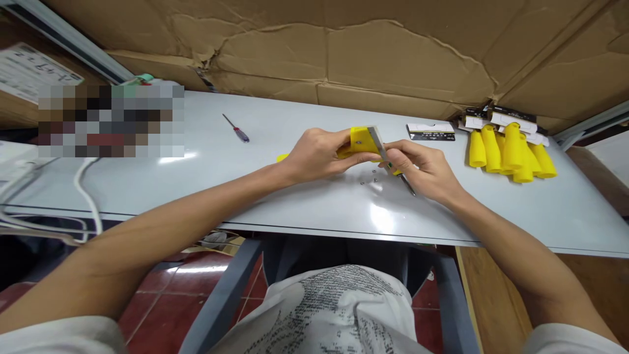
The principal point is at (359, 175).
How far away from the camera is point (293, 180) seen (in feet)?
0.649

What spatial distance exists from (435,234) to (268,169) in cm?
27.8

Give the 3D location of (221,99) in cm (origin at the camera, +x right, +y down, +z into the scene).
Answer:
(-33.5, -24.3, 38.1)

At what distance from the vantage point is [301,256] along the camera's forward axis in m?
0.532

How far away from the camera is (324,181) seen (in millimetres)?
283

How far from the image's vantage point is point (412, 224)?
25.6cm

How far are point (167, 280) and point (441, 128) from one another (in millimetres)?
1485

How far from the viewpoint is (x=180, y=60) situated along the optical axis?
1.102 feet

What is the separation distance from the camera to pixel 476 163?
0.323 metres

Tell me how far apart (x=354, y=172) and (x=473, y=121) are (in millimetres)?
325

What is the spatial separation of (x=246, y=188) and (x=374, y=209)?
0.185 meters

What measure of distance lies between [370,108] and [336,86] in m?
0.106

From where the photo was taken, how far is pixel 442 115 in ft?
1.362

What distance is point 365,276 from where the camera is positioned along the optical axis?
38.3cm

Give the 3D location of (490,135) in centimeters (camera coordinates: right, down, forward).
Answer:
(29.6, -12.1, 35.8)

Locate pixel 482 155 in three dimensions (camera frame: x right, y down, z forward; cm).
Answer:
(25.9, -5.7, 33.3)

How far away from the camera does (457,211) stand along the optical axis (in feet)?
0.674
